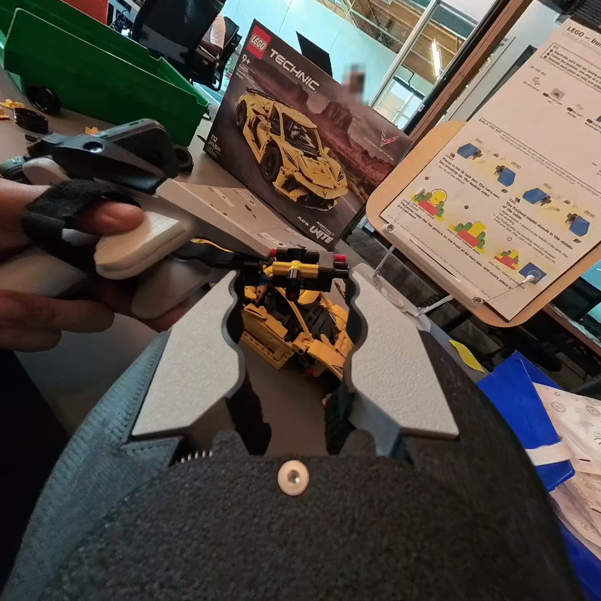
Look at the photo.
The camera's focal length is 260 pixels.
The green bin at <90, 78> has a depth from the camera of 39.4 centimetres.
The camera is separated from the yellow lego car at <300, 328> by 27.9 centimetres.
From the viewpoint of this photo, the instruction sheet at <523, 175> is 43.4 centimetres away.
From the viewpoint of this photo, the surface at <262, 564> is 4.0 centimetres away.
